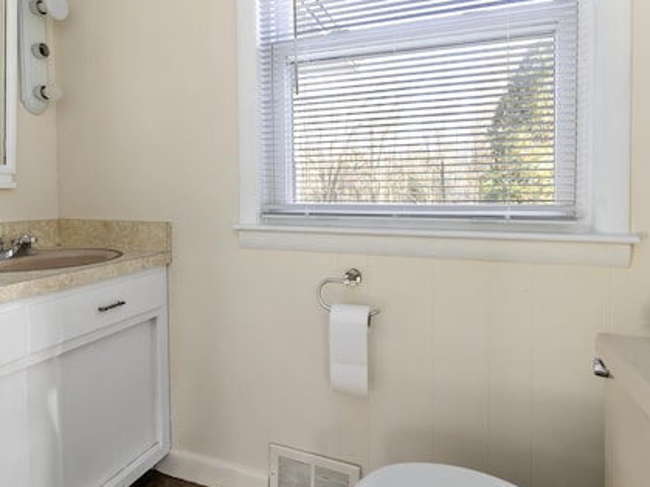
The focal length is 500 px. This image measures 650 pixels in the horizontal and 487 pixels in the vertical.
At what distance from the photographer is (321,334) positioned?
158 centimetres

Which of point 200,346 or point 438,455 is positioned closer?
point 438,455

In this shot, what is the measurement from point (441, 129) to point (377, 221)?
1.03ft

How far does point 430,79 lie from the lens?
4.86ft

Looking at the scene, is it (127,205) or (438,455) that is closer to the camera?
(438,455)

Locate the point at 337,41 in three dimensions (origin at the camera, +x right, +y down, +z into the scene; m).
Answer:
(0.03, -0.62, 1.57)

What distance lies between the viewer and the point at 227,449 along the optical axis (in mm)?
1717

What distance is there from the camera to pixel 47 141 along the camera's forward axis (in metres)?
1.89

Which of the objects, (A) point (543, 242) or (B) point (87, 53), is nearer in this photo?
(A) point (543, 242)

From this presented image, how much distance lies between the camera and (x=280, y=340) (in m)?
1.64

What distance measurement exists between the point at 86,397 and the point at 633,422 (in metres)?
1.34

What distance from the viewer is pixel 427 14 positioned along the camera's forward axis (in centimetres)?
149

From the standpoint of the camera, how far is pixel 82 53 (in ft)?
6.09

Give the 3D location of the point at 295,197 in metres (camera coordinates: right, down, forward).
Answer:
(-0.10, -0.15, 1.65)

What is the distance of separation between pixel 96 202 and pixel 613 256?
1.70m

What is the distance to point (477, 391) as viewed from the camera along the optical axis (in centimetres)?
143

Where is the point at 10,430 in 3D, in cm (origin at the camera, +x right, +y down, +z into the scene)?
(-78, 46, 113)

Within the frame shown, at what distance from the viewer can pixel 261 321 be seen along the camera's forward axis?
166cm

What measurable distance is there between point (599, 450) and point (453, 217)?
0.70 metres

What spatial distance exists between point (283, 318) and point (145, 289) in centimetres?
48

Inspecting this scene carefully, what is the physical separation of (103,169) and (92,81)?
13.4 inches
